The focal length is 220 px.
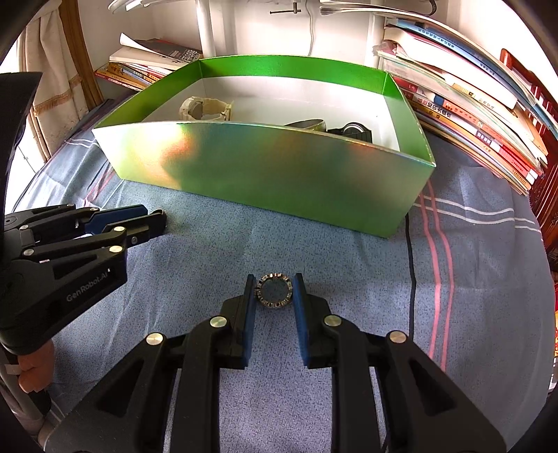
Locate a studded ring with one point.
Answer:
[274, 290]

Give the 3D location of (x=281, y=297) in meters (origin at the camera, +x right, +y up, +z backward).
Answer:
(0.003, -0.043, -0.126)

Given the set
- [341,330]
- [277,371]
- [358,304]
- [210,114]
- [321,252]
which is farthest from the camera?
[210,114]

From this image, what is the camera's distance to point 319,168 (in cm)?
11.2

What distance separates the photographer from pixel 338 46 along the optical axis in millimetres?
326

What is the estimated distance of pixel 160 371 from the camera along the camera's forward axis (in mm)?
51

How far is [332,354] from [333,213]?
0.095 meters

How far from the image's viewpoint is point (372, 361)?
0.062m

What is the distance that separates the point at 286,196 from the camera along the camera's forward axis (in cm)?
14.1

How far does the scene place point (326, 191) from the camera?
0.409 ft

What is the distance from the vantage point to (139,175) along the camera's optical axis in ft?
0.572

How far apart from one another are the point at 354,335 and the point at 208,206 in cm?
14.2

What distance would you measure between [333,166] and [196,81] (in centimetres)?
28.5

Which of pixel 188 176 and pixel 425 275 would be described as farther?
pixel 188 176

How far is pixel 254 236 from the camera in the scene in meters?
0.150

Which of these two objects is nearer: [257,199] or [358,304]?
[358,304]

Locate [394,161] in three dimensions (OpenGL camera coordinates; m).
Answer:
(0.058, 0.032, -0.091)

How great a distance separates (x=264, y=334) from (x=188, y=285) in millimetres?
59
